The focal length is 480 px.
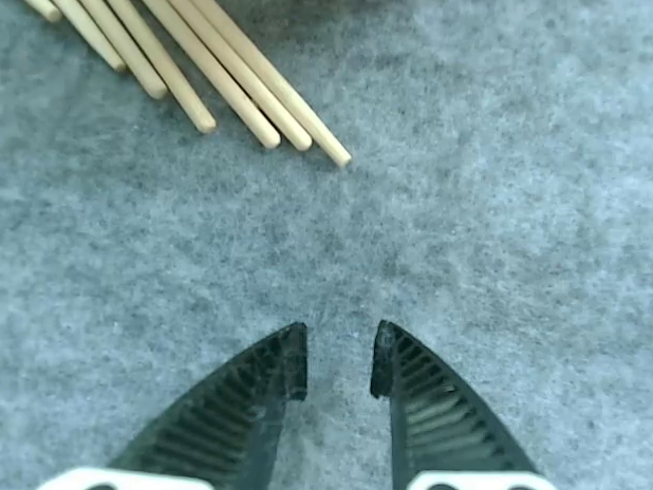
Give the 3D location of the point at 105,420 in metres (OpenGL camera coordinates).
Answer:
(-0.060, -0.048, -0.132)

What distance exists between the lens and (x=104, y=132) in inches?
5.68

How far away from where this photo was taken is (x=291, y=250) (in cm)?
14.0

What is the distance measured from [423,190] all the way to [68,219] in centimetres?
10.4

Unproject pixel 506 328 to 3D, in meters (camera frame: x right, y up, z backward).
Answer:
(0.053, -0.025, -0.139)

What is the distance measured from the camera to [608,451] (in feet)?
0.441

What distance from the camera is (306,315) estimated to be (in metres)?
0.137

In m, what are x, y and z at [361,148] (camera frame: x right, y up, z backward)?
(0.011, 0.030, -0.146)

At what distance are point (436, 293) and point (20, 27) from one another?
15.1 cm

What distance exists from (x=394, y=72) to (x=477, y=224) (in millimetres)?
54

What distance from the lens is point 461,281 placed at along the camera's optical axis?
13.9 cm

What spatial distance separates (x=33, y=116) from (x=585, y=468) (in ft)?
0.625

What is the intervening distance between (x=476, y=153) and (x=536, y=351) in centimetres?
6.2

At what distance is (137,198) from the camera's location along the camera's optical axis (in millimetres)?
142

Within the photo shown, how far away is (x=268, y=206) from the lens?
0.467 ft

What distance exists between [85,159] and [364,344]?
0.098 meters

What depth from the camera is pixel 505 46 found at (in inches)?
6.02

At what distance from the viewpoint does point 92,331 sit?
135 millimetres
